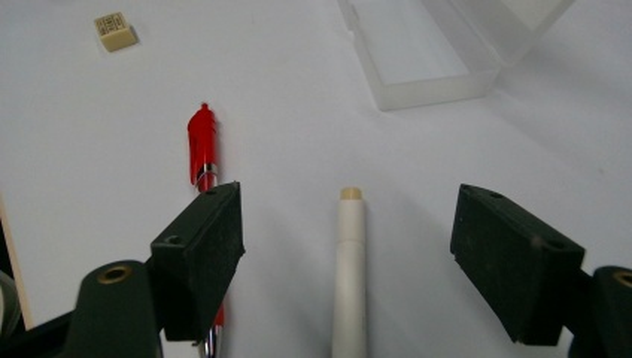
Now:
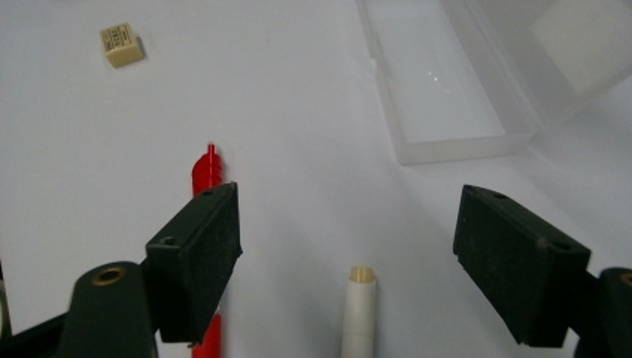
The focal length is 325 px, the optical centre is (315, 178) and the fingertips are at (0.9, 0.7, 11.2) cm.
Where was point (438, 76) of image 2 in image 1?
[406, 36]
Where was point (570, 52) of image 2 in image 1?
out of view
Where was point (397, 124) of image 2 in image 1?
[375, 75]
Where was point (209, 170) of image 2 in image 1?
[204, 124]
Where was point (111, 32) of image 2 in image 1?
[104, 20]
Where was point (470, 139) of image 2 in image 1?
[442, 80]
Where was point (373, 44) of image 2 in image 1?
[351, 18]
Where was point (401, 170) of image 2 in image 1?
[383, 116]
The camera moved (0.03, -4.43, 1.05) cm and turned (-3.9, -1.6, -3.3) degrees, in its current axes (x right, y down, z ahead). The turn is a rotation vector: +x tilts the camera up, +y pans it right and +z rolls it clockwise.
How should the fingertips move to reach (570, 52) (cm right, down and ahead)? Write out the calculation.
In image 1: out of view, so can't triangulate
Estimated depth: about 16.6 cm
Right of the camera = (x - centre x) * depth / focal length = (570 - 315) * 16.6 / 325 = 13.0 cm
Down from the camera = (y - centre y) * depth / focal length = (52 - 178) * 16.6 / 325 = -6.4 cm
Offset = (right, down, depth) - fingertips = (13.0, -6.4, 16.6) - (0.9, 0.7, 11.2) = (12.1, -7.1, 5.4) cm
Between the fingers? no
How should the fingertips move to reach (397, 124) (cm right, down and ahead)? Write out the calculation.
In image 1: (375, 75)
Lens distortion: small
Without the rotation = (375, 75) rotated by (3.9, 1.6, 3.3) degrees = (393, 53)
Shift in y = 53 - 124 = -71 px
Pixels from centre = 53 - 178 = -125 px
Depth = (focal length * move down - pixels from centre * move ahead) / shift = (325 * (-4.43) - (-125) * 1.05) / (-71) = (-1439.75 - (-131.25)) / (-71) = -1308.5 / (-71) = 18.4 cm
Right of the camera = (x - centre x) * depth / focal length = (397 - 315) * 18.4 / 325 = 4.6 cm
Down from the camera = (y - centre y) * depth / focal length = (124 - 178) * 18.4 / 325 = -3.1 cm
Offset = (right, down, depth) - fingertips = (4.6, -3.1, 18.4) - (0.9, 0.7, 11.2) = (3.7, -3.8, 7.2) cm
Between the fingers? no
